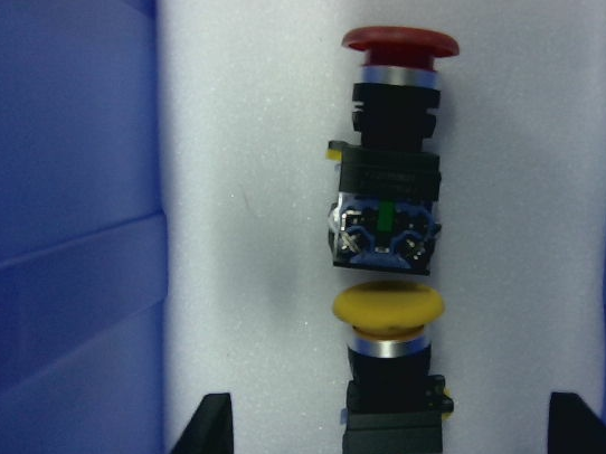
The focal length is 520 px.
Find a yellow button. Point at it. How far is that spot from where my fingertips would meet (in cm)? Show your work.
Where the fingertips would meet: pixel (395, 402), depth ~ 16.0 cm
Yellow button: pixel (390, 306), depth ~ 17.6 cm
Forward = object depth - fingertip depth = 17.6 - 16.0 = 1.6 cm
Right of the fingertips ~ 0.0 cm
Down from the fingertips ~ -2.7 cm
Distance = sqrt(forward**2 + right**2 + down**2) = sqrt(1.6**2 + 0.0**2 + (-2.7)**2) = 3.1 cm
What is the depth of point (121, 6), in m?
0.167
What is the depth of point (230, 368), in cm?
20.5
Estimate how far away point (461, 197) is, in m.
0.196
